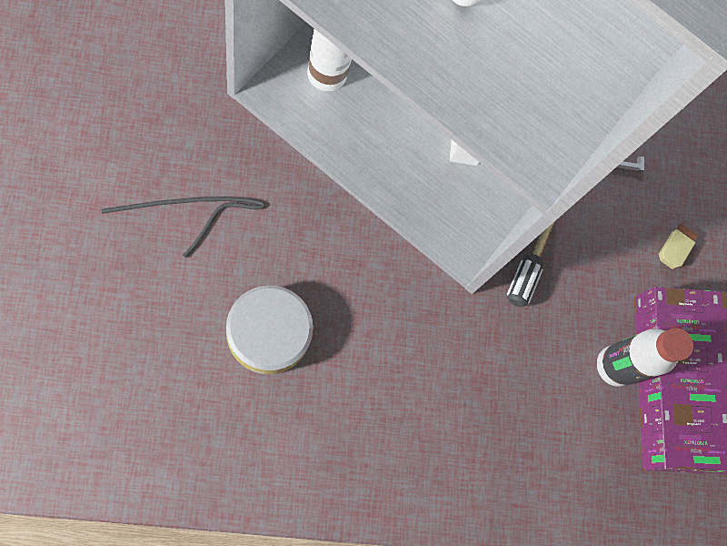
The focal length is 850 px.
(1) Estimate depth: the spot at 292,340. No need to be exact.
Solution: About 33 in from the camera.
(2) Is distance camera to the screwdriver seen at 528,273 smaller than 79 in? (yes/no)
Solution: Yes
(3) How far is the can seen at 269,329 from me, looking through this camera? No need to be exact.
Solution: Maybe 33 in.
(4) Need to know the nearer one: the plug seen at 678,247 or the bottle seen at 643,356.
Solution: It's the bottle.
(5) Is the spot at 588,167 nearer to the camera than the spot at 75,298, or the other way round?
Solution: That would be the spot at 588,167.
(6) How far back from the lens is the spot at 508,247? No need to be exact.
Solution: Close to 30 in.
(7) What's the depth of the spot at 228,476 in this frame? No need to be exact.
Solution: It's about 32 in away.
